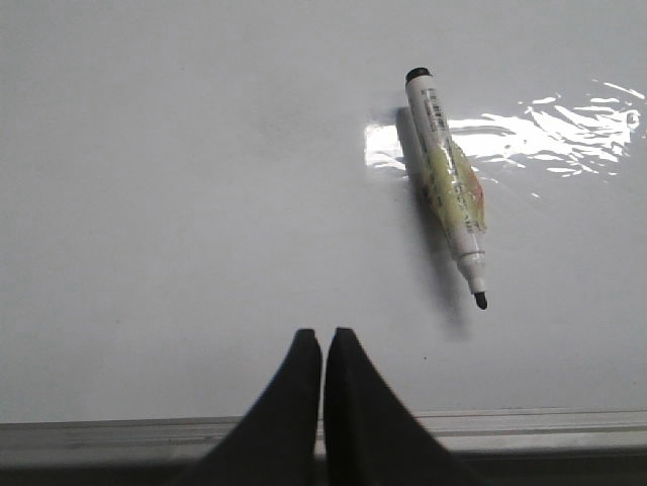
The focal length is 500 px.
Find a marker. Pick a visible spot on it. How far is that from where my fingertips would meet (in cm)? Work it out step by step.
Where the fingertips would meet: pixel (322, 364), depth ~ 11.6 cm
Marker: pixel (452, 191), depth ~ 24.4 cm
Forward = object depth - fingertip depth = 24.4 - 11.6 = 12.8 cm
Right of the fingertips ~ 6.3 cm
Down from the fingertips ~ -4.8 cm
Total distance = sqrt(forward**2 + right**2 + down**2) = sqrt(12.8**2 + 6.3**2 + (-4.8)**2) = 15.1 cm
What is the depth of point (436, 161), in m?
0.251
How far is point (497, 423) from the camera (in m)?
0.231
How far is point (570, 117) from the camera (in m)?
0.286
